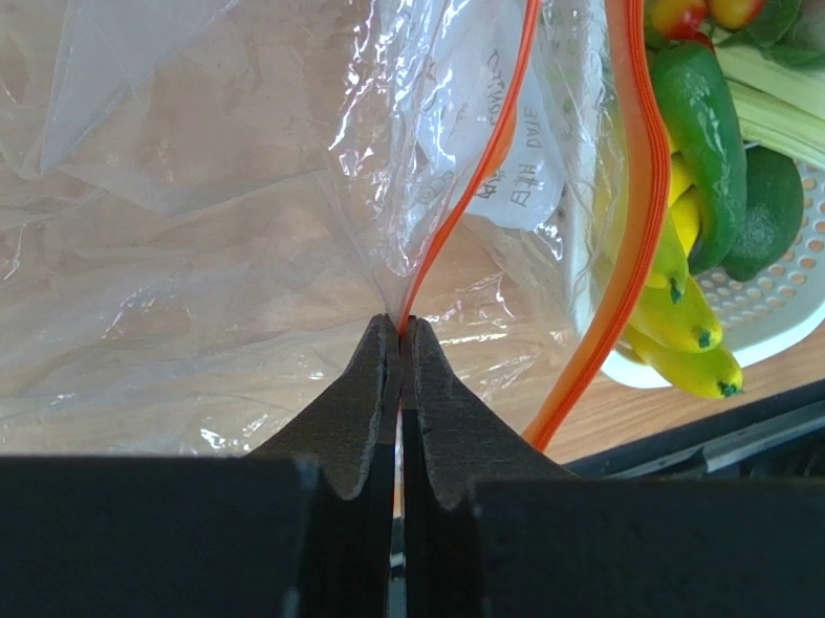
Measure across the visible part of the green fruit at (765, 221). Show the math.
Physical span ≈ 7.2 cm
Edge pixels: (753, 277), (781, 155)
Span in pixels = √((781 - 753)² + (277 - 155)²) = 125 px
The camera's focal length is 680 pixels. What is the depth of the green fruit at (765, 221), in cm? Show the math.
Distance from the camera = focal length · physical span / span in pixels = 680 · 7.2 / 125 = 39.2 cm
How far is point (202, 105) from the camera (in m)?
0.27
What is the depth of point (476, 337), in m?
0.37
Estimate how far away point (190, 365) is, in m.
0.29
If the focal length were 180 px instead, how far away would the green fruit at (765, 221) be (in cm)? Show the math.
Distance from the camera = focal length · physical span / span in pixels = 180 · 7.2 / 125 = 10.4 cm
